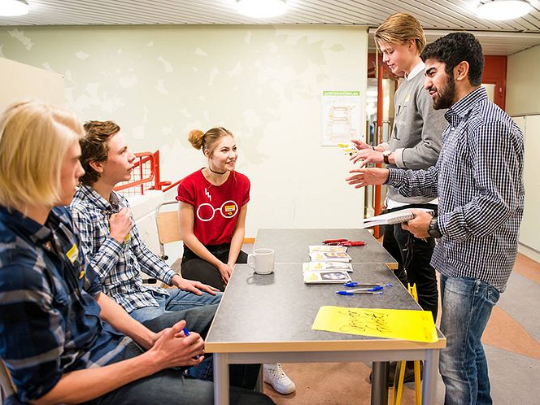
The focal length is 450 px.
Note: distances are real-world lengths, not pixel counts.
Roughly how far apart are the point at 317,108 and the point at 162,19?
1.82 meters

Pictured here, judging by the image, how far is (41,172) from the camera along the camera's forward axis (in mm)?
978

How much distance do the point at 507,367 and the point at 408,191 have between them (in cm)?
133

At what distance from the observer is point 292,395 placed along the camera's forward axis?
2262mm

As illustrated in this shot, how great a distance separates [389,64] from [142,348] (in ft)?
5.76

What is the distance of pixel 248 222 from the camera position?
5.06 metres

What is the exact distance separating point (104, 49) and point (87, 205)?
3.73 m

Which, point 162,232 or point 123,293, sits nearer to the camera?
point 123,293

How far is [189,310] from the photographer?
1658mm

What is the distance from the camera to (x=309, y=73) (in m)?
4.81

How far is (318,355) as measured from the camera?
1163 millimetres

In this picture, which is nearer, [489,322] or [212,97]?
[489,322]

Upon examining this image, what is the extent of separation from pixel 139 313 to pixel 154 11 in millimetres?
3425

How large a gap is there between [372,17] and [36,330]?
4.27 m

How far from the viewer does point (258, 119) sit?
4.92 meters

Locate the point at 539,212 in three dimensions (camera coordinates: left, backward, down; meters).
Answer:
(-2.85, -4.72, 0.11)

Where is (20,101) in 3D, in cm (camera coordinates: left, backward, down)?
(56, -103, -23)

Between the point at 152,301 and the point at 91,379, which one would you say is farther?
the point at 152,301

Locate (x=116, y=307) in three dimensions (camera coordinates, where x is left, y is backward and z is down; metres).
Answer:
(0.50, -1.48, 0.34)

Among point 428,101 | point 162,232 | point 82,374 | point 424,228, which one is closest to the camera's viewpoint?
point 82,374

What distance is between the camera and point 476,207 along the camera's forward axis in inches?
55.3

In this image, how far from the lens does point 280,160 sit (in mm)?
4991

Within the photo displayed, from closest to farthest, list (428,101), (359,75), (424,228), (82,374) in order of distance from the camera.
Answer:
1. (82,374)
2. (424,228)
3. (428,101)
4. (359,75)
